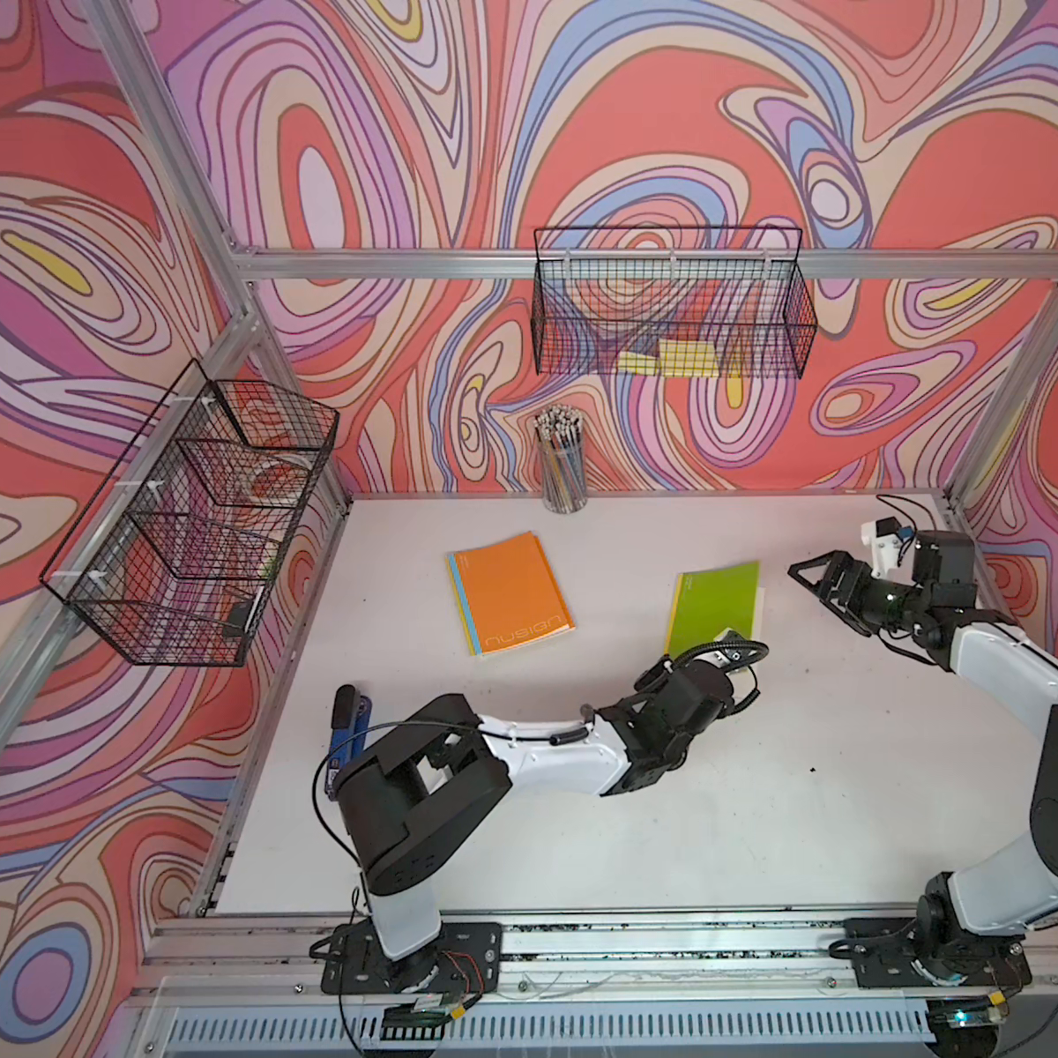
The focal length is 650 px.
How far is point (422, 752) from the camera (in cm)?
48.8
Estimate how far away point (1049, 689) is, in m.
0.528
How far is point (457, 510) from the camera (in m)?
1.249
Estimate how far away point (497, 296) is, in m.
0.967
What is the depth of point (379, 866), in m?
0.451
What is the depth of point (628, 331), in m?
1.019
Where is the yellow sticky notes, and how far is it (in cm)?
(690, 361), 84.1 cm
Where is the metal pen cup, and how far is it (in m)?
(563, 447), 1.090 m
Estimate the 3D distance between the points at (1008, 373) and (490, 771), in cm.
104.5
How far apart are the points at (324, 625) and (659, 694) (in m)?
0.654
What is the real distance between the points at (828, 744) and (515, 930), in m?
0.480
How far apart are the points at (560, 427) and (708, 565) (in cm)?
34.0
